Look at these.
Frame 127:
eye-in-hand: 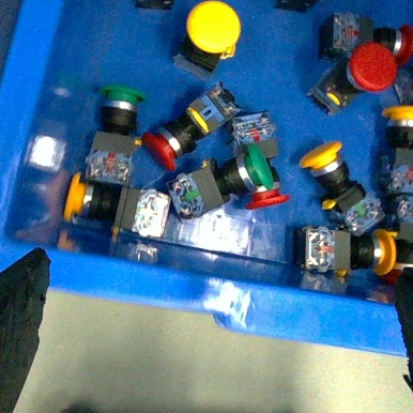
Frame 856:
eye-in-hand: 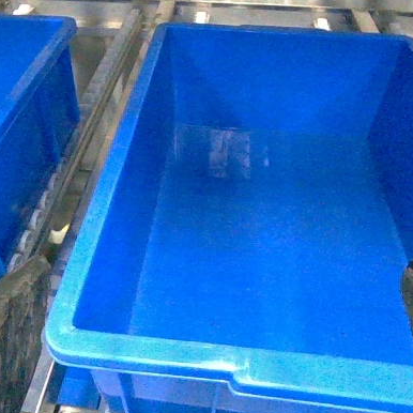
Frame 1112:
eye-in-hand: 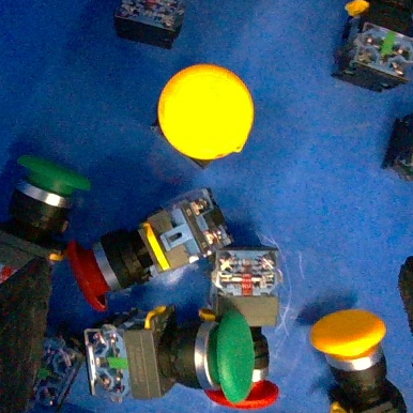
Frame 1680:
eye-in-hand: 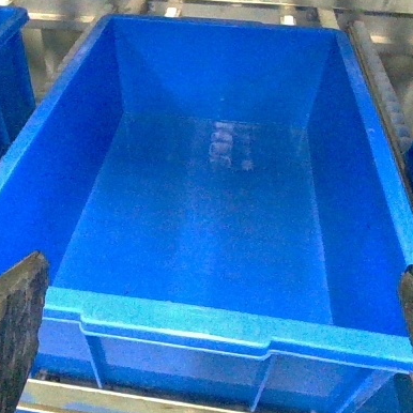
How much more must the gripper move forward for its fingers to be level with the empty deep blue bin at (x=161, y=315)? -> 11.0 cm.
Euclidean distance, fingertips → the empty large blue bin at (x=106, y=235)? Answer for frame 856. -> 25.5 cm.
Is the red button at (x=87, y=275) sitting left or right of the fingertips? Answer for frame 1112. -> Left.
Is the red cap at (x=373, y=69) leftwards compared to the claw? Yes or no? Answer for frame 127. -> No.
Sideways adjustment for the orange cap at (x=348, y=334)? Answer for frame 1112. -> Right by 7.2 cm.
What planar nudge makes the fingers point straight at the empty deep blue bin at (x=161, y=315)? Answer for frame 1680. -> Left by 2.1 cm and down by 13.9 cm.
